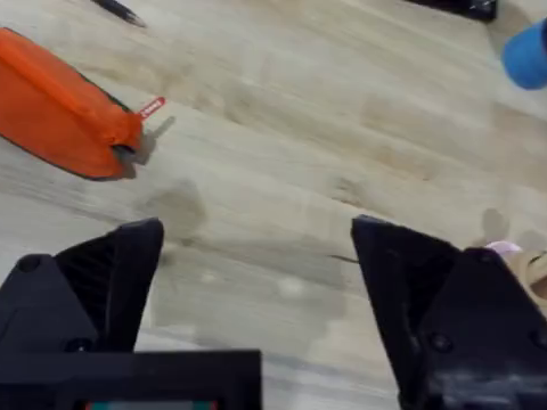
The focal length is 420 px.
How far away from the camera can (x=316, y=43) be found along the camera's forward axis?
46.9 cm

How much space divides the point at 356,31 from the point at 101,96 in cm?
29.5

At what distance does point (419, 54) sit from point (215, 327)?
0.390m

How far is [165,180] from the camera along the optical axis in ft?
1.348

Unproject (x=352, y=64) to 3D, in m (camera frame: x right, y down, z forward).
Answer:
(0.090, -0.161, 0.478)

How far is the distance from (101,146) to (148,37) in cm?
15.6

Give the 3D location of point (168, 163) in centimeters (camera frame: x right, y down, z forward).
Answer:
(-10.6, -4.2, 41.3)

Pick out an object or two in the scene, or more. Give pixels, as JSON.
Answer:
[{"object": "small red-and-white tag", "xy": [150, 108]}]

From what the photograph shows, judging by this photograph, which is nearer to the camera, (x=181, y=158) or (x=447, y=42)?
(x=181, y=158)

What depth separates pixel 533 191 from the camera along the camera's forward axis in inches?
20.51

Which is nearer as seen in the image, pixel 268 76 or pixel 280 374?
pixel 280 374

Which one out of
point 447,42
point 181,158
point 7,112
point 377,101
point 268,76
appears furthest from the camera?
point 447,42

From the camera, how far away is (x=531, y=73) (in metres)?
0.505

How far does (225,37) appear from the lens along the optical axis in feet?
1.453

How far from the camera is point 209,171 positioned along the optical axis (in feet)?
1.388

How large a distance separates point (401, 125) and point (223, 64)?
0.699 ft

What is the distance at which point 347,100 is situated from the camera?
0.471 meters

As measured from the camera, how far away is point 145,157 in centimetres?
40.8
